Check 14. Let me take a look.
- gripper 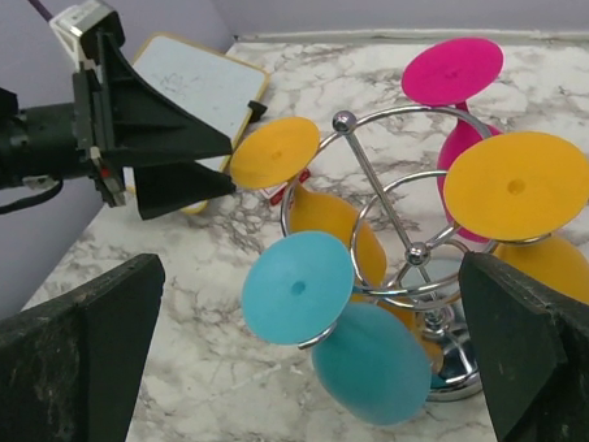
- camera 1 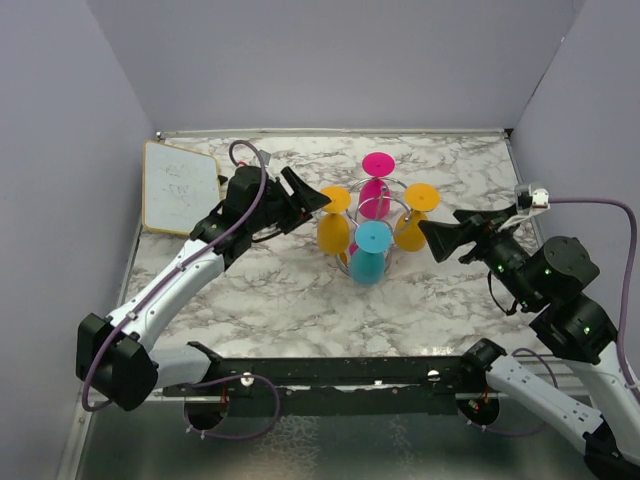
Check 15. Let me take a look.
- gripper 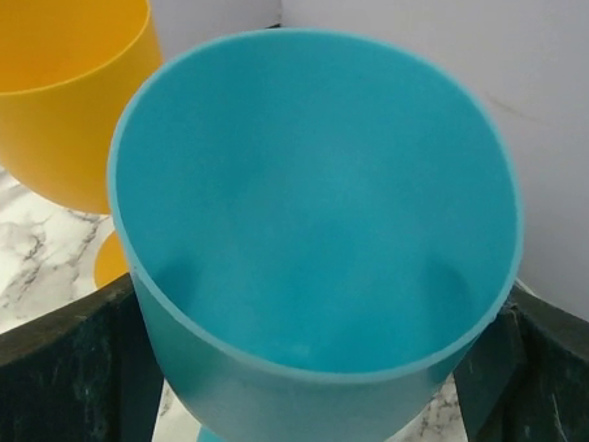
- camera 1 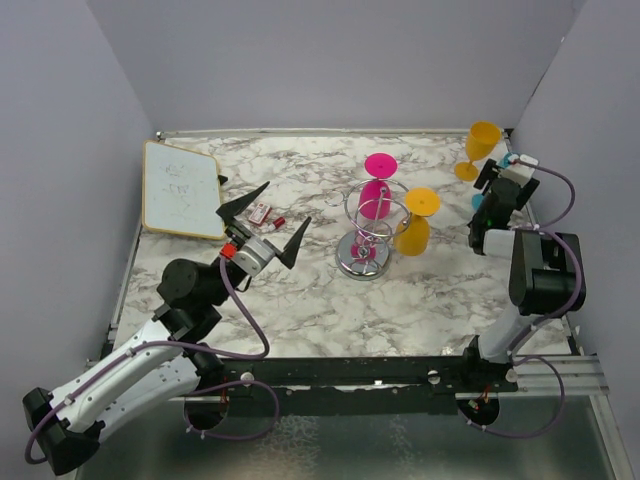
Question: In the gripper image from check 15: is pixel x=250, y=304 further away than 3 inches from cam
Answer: Yep.

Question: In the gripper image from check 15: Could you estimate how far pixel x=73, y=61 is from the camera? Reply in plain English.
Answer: Somewhere near 9.3 inches.

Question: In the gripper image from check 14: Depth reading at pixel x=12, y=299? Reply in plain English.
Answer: Close to 33.2 inches.

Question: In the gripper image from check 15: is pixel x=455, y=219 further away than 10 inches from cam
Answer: Nope.

